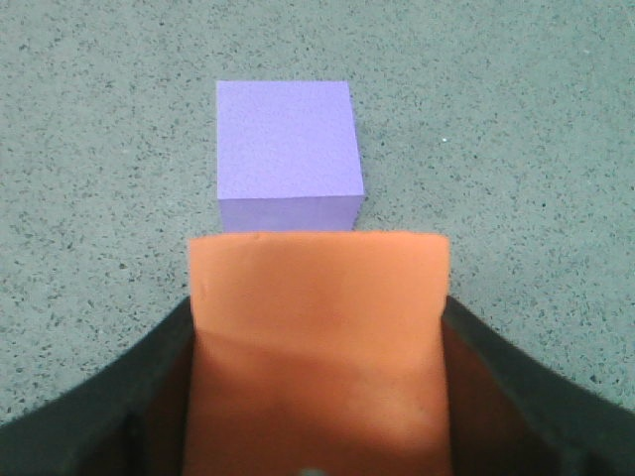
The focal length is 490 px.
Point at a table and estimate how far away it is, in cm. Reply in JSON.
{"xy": [516, 119], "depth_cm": 30.5}
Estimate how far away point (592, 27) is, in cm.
35.0
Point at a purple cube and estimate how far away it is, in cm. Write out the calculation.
Position in the image: (289, 149)
Edges: (217, 156), (359, 154)
Size in pixels = sqrt((359 - 217)**2 + (156 - 154)**2) = 142 px
True size ~ 6.0 cm
Distance from the camera = focal length * true size / size in pixels = 490 * 6.0 / 142 = 20.7 cm
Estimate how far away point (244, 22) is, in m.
0.320
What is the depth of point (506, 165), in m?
0.288
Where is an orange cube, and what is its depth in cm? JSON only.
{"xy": [317, 338], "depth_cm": 9.8}
